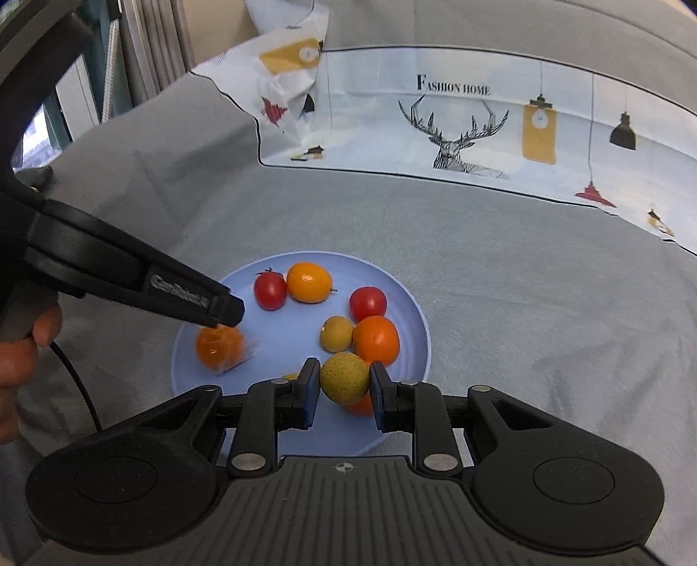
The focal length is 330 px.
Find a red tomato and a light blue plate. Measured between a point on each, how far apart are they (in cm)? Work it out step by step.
Red tomato: at (369, 301), depth ≈ 25.0 cm
Light blue plate: at (284, 335), depth ≈ 25.6 cm
Difference across the image ≈ 7.2 cm
Depth difference = 25.6 - 25.0 = 0.6 cm
Straight-line distance = √(difference across the image² + depth difference²) = √(7.2² + 0.6²) = 7.2 cm
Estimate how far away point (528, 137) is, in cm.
43.1
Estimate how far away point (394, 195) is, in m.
0.399
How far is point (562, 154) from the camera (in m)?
0.415
